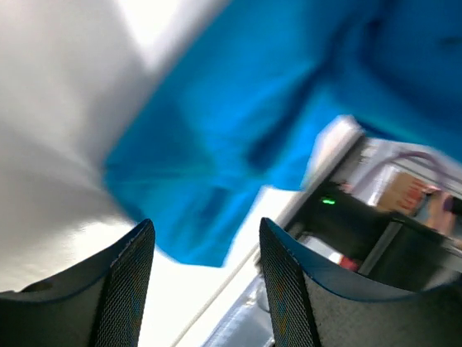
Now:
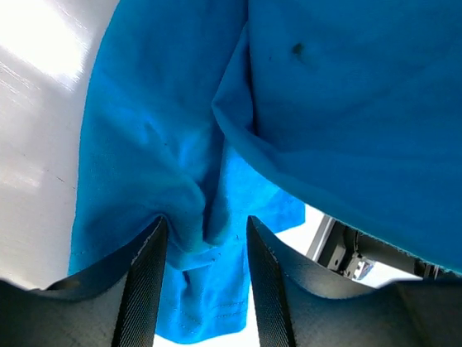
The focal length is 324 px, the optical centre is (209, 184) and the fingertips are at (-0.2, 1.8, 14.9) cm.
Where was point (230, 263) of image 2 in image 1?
[237, 203]
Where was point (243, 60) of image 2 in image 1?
[366, 34]
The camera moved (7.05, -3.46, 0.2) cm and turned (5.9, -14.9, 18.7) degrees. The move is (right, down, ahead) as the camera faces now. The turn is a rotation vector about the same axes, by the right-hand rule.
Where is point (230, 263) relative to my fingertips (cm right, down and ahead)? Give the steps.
In image 1: (237, 203)
Lens distortion: small
With the camera's turn undone = (237, 203) rotated by (-5.9, 14.9, -18.7) degrees = (336, 213)
Shift in x = 336 - 230 = 106 px
Pixels from centre = 336 - 209 = 127 px
Depth = (focal length * move right - pixels from centre * move ahead) / shift = (324 * 7.05 - 127 * 0.2) / 106 = (2284.2 - 25.4) / 106 = 2258.8 / 106 = 21.3 cm
Right of the camera = (x - centre x) * depth / focal length = (230 - 209) * 21.3 / 324 = 1.4 cm
Down from the camera = (y - centre y) * depth / focal length = (263 - 184) * 21.3 / 324 = 5.2 cm
Offset = (right, down, depth) - fingertips = (1.4, 5.2, 21.3) - (-0.2, 1.8, 14.9) = (1.6, 3.4, 6.4) cm
Is that point where the fingertips would close? no
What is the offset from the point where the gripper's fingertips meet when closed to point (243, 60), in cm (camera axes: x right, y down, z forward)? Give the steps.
In image 1: (366, 34)
Lens distortion: small
With the camera's turn undone = (366, 34) rotated by (-5.9, 14.9, -18.7) degrees = (412, -7)
Shift in x = 412 - 243 = 169 px
Pixels from centre = 412 - 209 = 203 px
Depth = (focal length * move right - pixels from centre * move ahead) / shift = (324 * 7.05 - 203 * 0.2) / 169 = (2284.2 - 40.6) / 169 = 2243.6 / 169 = 13.3 cm
Right of the camera = (x - centre x) * depth / focal length = (243 - 209) * 13.3 / 324 = 1.4 cm
Down from the camera = (y - centre y) * depth / focal length = (60 - 184) * 13.3 / 324 = -5.1 cm
Offset = (right, down, depth) - fingertips = (1.4, -5.1, 13.3) - (-0.2, 1.8, 14.9) = (1.6, -6.9, -1.6) cm
Is that point where the fingertips would close? no
